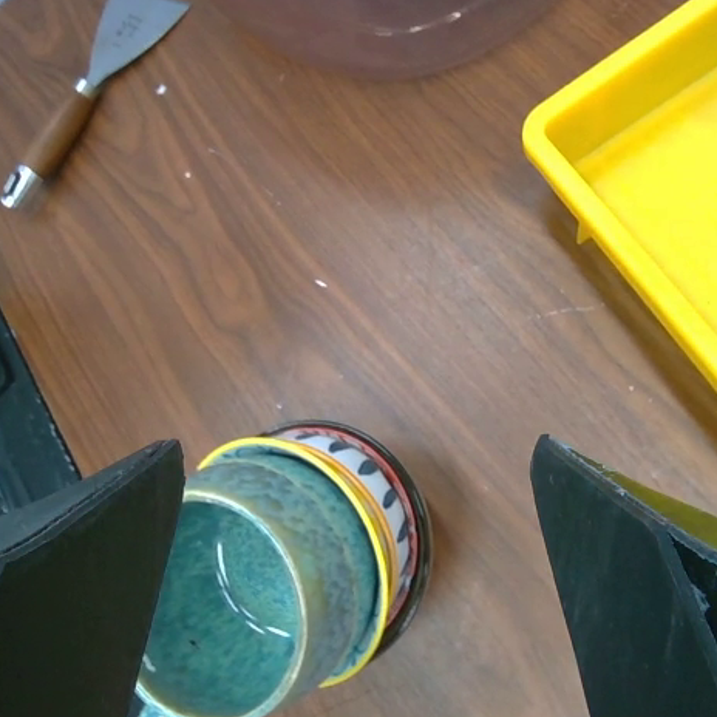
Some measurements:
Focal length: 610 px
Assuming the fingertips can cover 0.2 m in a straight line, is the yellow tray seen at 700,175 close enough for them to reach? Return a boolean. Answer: false
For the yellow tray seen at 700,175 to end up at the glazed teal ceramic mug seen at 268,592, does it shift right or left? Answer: left
